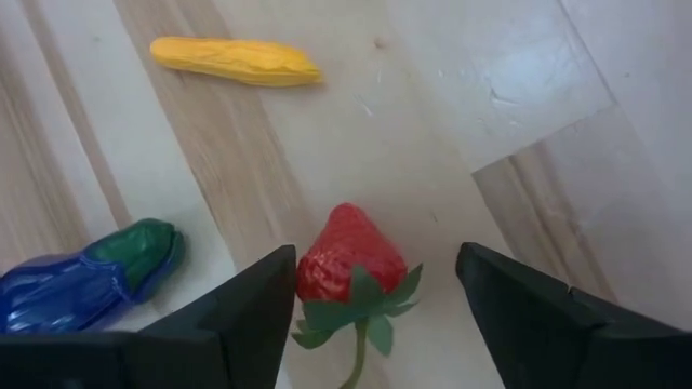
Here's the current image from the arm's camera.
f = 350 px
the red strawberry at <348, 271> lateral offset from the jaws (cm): 1.0 to the left
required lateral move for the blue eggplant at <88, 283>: left
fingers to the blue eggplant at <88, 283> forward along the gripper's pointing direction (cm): 0.7
